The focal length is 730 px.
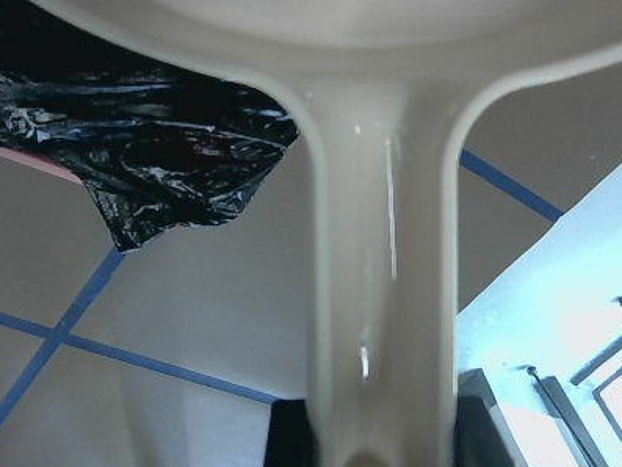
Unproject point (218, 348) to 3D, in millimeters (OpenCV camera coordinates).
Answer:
(-63, 79, 500)

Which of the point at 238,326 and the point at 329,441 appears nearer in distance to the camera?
the point at 329,441

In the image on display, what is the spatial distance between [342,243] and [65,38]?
157mm

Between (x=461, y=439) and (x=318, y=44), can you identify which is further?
(x=318, y=44)

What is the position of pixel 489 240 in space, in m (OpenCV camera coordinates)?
(0.119, 0.005, 0.486)

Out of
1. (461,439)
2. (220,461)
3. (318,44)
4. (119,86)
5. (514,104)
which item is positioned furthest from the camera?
(220,461)

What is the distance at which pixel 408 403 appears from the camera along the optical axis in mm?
148

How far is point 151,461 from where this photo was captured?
0.57 meters

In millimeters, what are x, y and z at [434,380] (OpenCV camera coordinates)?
(25, 29, 145)

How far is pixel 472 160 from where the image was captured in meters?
0.44

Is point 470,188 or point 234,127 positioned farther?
point 470,188

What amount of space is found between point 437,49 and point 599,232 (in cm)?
155.0

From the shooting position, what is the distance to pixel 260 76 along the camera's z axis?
153 mm

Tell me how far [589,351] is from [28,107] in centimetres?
187.0

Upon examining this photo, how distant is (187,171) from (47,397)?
0.918ft

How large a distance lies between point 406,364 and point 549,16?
0.11 meters

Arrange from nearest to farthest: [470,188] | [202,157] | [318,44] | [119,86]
[318,44], [119,86], [202,157], [470,188]

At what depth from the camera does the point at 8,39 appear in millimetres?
254

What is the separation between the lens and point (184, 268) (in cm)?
45.0

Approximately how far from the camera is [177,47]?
0.508ft

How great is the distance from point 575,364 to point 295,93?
194.6 centimetres

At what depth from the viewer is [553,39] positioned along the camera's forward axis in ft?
0.57

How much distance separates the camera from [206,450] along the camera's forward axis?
0.57 m
